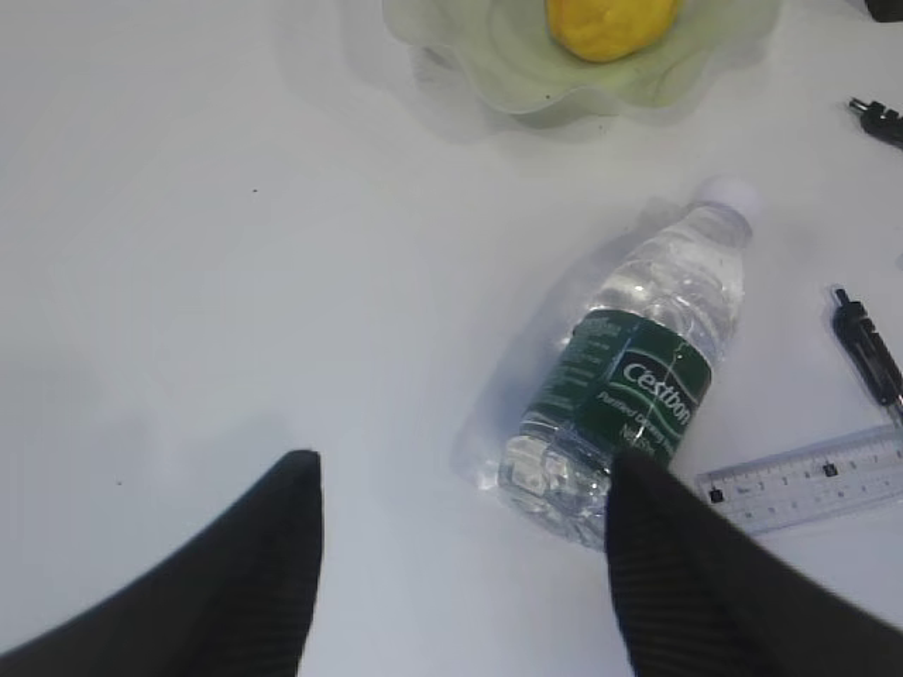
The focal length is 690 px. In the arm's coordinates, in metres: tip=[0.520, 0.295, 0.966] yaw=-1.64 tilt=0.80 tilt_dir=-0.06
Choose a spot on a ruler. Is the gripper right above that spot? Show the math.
Ruler: at (851, 473)
Spot straight below the gripper: (460, 578)
Gap right in the picture ~ 0.172 m
Gap up in the picture ~ 0.046 m
Picture right, in the arm's axes = (cos(yaw), sin(yaw)) = (cos(-1.64), sin(-1.64)) = (-0.069, -0.998)
Picture up, in the arm's axes = (-sin(yaw), cos(yaw)) = (0.998, -0.069)
Move = gap right * picture right + gap up * picture up = 0.172 * (-0.069, -0.998) + 0.046 * (0.998, -0.069) = (0.034, -0.175) m
New position = tip + move = (0.520, 0.295) + (0.034, -0.175) = (0.554, 0.120) m
Distance to move = sqrt(0.034**2 + (-0.175)**2) = 0.178 m
Lined up (within 0.02 m)? 0.178 >= 0.02, so no
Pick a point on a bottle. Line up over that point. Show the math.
Bottle: at (628, 381)
Spot straight below the gripper: (460, 578)
Gap right in the picture ~ 0.064 m
Gap up in the picture ~ 0.069 m
Picture right, in the arm's axes = (cos(yaw), sin(yaw)) = (cos(-1.64), sin(-1.64)) = (-0.069, -0.998)
Picture up, in the arm's axes = (-sin(yaw), cos(yaw)) = (0.998, -0.069)
Move = gap right * picture right + gap up * picture up = 0.064 * (-0.069, -0.998) + 0.069 * (0.998, -0.069) = (0.064, -0.069) m
New position = tip + move = (0.520, 0.295) + (0.064, -0.069) = (0.584, 0.226) m
Distance to move = sqrt(0.064**2 + (-0.069)**2) = 0.094 m
Lined up to begin with (within 0.02 m)? 0.094 >= 0.02, so no
